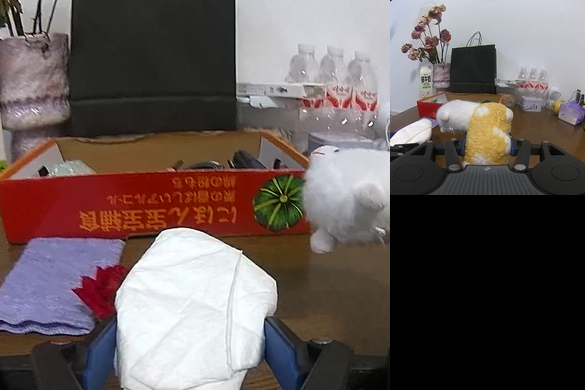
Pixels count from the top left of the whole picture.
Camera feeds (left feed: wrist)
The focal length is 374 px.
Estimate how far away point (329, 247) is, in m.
0.19
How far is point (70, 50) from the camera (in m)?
0.50
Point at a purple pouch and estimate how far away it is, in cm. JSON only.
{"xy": [50, 284], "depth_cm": 28.7}
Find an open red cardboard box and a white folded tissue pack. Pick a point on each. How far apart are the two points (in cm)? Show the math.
Open red cardboard box: at (144, 209), depth ≈ 35.8 cm
White folded tissue pack: at (195, 315), depth ≈ 15.1 cm
Difference in the image plane ≈ 7.4 cm
Depth difference = 35.8 - 15.1 = 20.7 cm
Distance = sqrt(difference in the image plane^2 + depth difference^2) = sqrt(7.4^2 + 20.7^2) = 22.0 cm
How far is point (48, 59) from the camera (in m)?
0.49
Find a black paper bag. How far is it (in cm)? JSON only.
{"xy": [151, 55], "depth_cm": 51.5}
